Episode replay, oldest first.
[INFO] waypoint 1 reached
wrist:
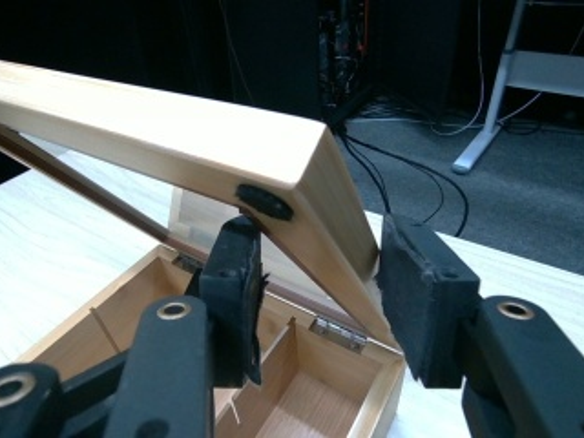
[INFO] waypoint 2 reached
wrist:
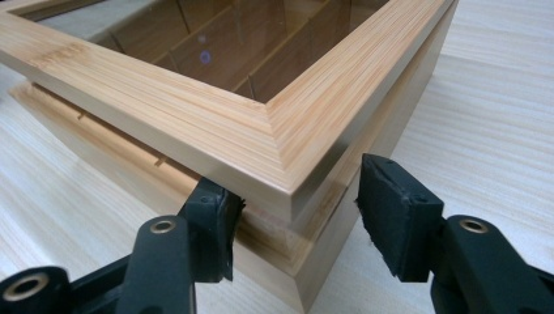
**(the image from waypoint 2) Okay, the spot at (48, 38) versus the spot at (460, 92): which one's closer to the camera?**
It looks like the spot at (48, 38) is nearer.

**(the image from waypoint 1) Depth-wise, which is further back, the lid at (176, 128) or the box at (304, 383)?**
That's the box.

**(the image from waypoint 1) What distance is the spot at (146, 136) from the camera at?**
About 7.6 centimeters.

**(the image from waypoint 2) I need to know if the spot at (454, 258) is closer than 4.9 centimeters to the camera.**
No

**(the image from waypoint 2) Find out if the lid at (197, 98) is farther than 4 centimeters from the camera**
Yes

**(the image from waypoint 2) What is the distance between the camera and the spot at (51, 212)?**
Around 21.7 centimeters.

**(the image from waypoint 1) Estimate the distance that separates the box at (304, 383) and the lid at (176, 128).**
It comes to 28.5 centimeters.

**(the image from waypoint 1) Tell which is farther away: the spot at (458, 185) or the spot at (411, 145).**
That would be the spot at (411, 145).

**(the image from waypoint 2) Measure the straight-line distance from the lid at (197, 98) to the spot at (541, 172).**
Just about 22.3 centimeters.

